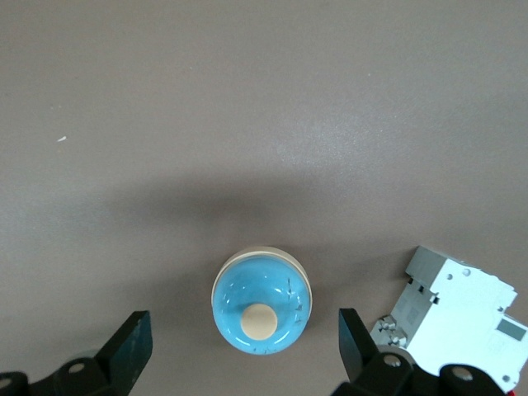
Relative to the hand, does the white circuit breaker near (458,318) fall on the left or right? Reply in plain English.
To grasp the white circuit breaker near (458,318), the jaws have to slide right.
